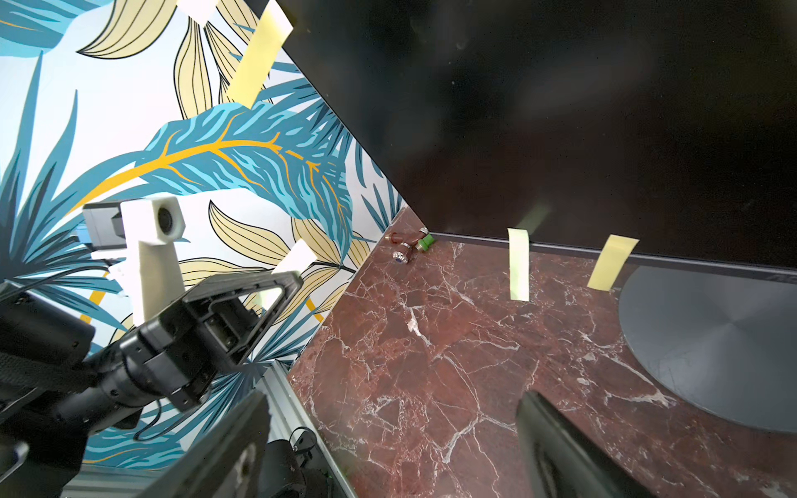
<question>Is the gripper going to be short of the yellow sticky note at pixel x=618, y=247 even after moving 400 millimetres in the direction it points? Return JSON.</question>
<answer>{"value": false}</answer>
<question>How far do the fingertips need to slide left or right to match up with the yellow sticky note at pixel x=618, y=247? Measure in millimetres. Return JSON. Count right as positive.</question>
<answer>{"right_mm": 199}</answer>
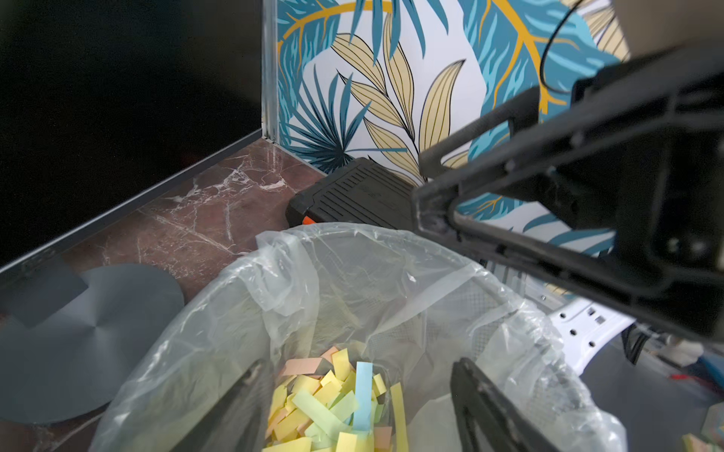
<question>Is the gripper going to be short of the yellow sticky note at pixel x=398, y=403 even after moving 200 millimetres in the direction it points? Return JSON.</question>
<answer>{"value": false}</answer>
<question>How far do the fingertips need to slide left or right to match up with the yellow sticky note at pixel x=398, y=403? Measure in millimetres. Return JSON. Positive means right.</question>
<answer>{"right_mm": 41}</answer>
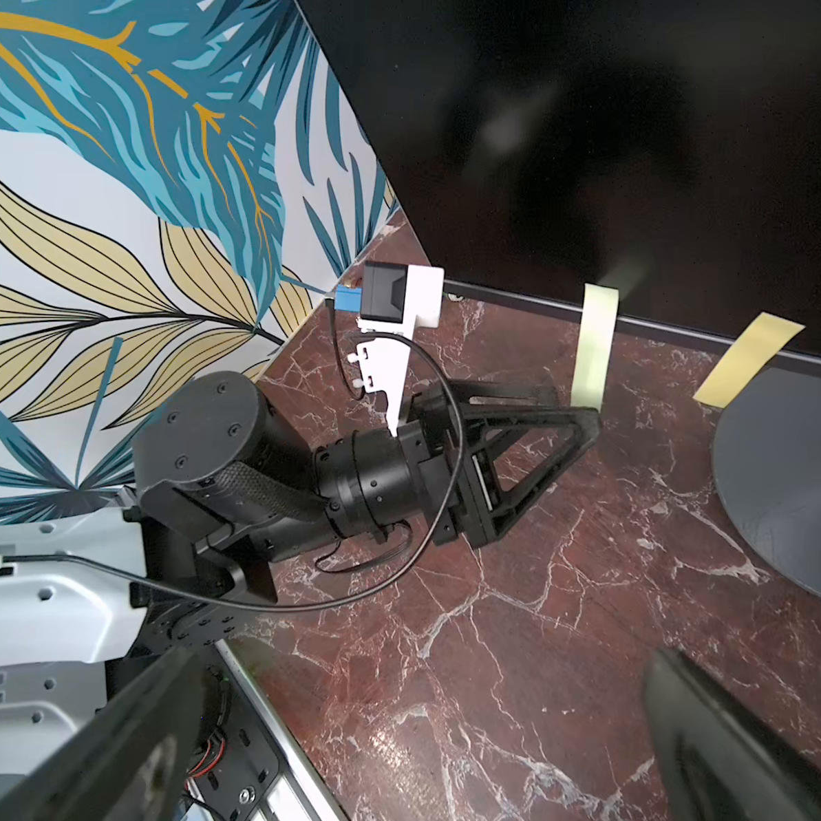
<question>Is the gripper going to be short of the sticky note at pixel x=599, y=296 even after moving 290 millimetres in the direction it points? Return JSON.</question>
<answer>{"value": false}</answer>
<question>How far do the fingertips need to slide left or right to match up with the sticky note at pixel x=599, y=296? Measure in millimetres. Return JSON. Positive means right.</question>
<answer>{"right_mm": 104}</answer>
